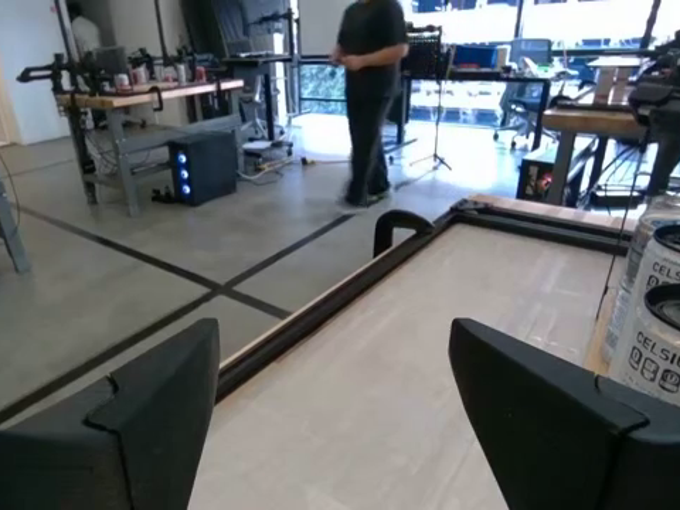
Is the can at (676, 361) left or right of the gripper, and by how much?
Right: 162 mm

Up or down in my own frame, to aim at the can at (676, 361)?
Down

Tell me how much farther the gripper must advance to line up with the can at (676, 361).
80 mm

